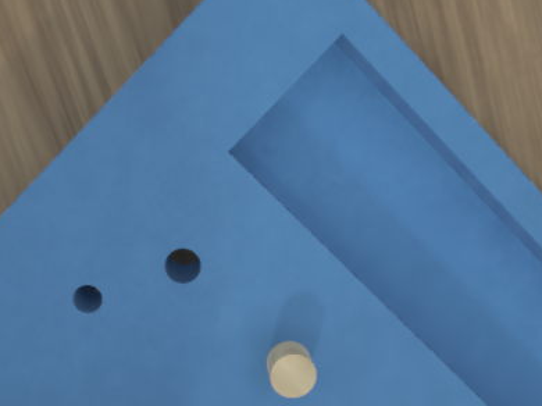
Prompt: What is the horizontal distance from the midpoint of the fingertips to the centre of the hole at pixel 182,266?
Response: 3cm

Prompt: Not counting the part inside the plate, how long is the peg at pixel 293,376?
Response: 1cm

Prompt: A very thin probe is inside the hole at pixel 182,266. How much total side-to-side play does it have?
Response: 1cm

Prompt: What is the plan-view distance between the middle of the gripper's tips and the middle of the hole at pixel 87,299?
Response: 4cm

